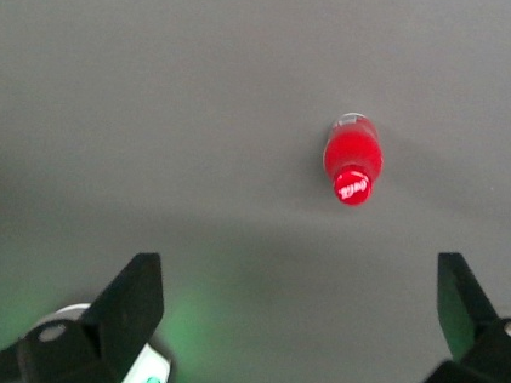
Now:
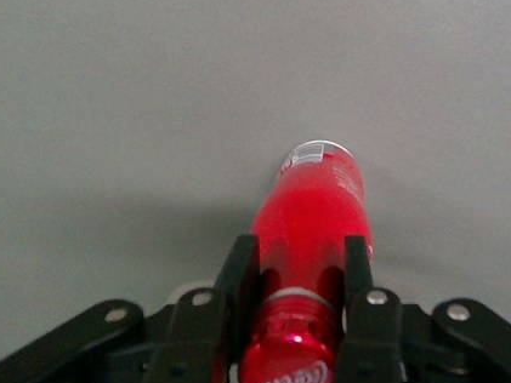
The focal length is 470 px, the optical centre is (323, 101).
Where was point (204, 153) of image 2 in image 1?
[282, 125]
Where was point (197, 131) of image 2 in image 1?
[277, 112]
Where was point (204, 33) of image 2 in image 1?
[279, 54]
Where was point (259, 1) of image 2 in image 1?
[311, 34]
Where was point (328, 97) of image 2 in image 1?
[354, 88]
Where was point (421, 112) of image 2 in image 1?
[409, 94]
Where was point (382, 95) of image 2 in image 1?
[386, 85]
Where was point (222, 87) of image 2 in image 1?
[291, 86]
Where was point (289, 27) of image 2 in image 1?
[329, 48]
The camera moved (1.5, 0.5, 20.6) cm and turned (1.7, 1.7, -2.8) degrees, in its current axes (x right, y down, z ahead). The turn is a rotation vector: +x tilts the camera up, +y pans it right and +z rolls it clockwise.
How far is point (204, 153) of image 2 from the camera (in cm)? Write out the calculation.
Match in image 1: (282, 125)
Lens distortion: small
Without the rotation = (282, 125) rotated by (-1.7, -1.7, 2.8) degrees = (266, 137)
Shift in x = 266 − 204 = 62 px
Pixels from centre = 266 − 323 = -57 px
Depth = (focal length × move right − pixels from centre × move ahead) ÷ shift = (470 × 1.5 − (-57) × 20.6) ÷ 62 = (705 − (-1174.2)) ÷ 62 = 1879.2 ÷ 62 = 30.3 cm
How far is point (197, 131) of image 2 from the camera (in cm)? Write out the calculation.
Match in image 1: (277, 112)
Lens distortion: small
Without the rotation = (277, 112) rotated by (-1.7, -1.7, 2.8) degrees = (262, 123)
Shift in x = 262 − 197 = 65 px
Pixels from centre = 262 − 323 = -61 px
Depth = (focal length × move right − pixels from centre × move ahead) ÷ shift = (470 × 1.5 − (-61) × 20.6) ÷ 65 = (705 − (-1256.6)) ÷ 65 = 1961.6 ÷ 65 = 30.2 cm
